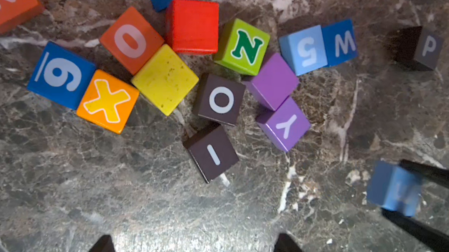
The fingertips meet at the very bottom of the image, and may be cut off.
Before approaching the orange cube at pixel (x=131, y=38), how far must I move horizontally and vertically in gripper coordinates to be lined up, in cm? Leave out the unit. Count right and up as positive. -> -3.8, 4.8
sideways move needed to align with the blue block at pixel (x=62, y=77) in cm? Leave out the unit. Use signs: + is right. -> -7.7
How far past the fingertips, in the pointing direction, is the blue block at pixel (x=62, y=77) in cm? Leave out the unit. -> 8.1
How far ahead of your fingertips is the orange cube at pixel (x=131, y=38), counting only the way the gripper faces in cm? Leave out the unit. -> 9.9
